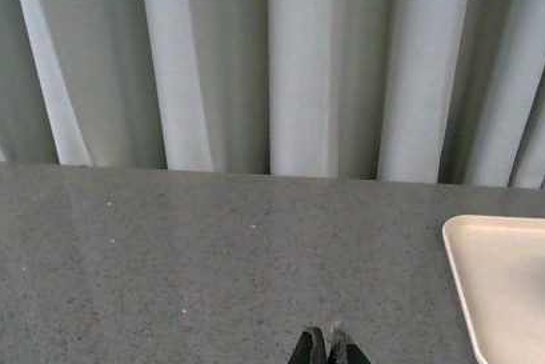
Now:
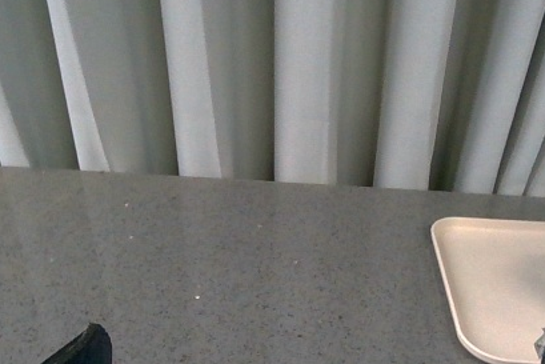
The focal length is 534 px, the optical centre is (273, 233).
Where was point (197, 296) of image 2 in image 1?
[184, 310]
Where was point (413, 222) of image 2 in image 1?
[422, 220]
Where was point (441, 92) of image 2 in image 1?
[453, 77]
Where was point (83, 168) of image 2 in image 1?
[63, 162]
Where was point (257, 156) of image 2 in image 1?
[252, 148]
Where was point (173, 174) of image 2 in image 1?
[161, 166]
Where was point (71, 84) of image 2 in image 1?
[45, 72]
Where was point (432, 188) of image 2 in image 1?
[442, 181]
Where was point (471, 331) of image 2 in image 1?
[490, 350]
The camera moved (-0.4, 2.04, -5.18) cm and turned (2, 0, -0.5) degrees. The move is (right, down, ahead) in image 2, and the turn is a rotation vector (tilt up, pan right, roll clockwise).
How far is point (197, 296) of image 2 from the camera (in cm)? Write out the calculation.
Same point in image 1: (184, 310)
Lens distortion: small
Without the rotation = (184, 310) rotated by (-2, 0, 0.5) degrees = (183, 328)
Shift in y = 328 - 296 = 32 px
Pixels from centre = 328 - 233 = 95 px
Depth = (focal length * move down - pixels from centre * move ahead) / shift = (534 * 2.04 - 95 * (-5.18)) / 32 = (1089.36 - (-492.1)) / 32 = 1581.46 / 32 = 49.4 cm
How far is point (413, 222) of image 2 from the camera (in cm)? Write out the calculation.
Same point in image 1: (422, 220)
Lens distortion: small
Without the rotation = (422, 220) rotated by (-2, 0, 0.5) degrees = (422, 240)
Shift in y = 240 - 222 = 18 px
Pixels from centre = 240 - 233 = 7 px
Depth = (focal length * move down - pixels from centre * move ahead) / shift = (534 * 2.04 - 7 * (-5.18)) / 18 = (1089.36 - (-36.26)) / 18 = 1125.62 / 18 = 62.5 cm
